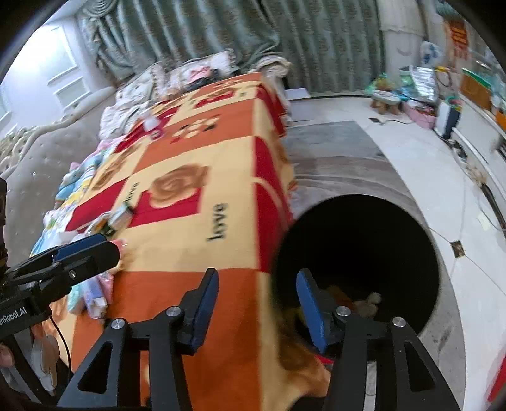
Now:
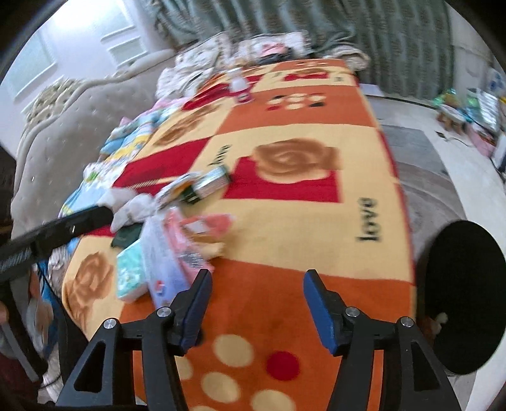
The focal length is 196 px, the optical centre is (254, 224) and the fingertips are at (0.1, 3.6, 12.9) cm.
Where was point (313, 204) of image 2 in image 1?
[180, 219]
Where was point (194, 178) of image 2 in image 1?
[108, 216]
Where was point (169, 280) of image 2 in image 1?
[91, 293]
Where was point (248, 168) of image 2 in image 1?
[145, 200]
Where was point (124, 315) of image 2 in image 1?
[76, 327]
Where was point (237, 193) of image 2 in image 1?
[135, 222]
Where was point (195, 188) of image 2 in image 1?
[109, 223]
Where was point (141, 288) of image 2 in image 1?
[80, 303]
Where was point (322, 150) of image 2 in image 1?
[197, 170]
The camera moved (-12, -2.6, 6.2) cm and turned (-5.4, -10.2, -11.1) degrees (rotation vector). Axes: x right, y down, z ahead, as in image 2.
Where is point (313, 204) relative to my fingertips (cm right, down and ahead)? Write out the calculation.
Match in image 1: (180, 219)
Lens distortion: too large to triangulate
Depth ≈ 21.5 cm
Right of the camera ≈ 6.7 cm
Down from the camera ≈ -2.3 cm
Offset = (right, down, depth) - fingertips = (6.7, -2.3, 21.5) - (0.1, 3.6, 12.9) = (6.6, -5.9, 8.6) cm
Would the fingertips close on that exact spot? no
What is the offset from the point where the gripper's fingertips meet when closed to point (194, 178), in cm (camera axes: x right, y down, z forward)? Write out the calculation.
Match in image 1: (108, 216)
Lens distortion: too large to triangulate
Depth ≈ 26.1 cm
Right of the camera ≈ -8.4 cm
Down from the camera ≈ -6.5 cm
Offset = (right, down, depth) - fingertips = (-8.4, -6.5, 26.1) - (0.1, 3.6, 12.9) = (-8.5, -10.1, 13.2) cm
Would the fingertips close on that exact spot? no
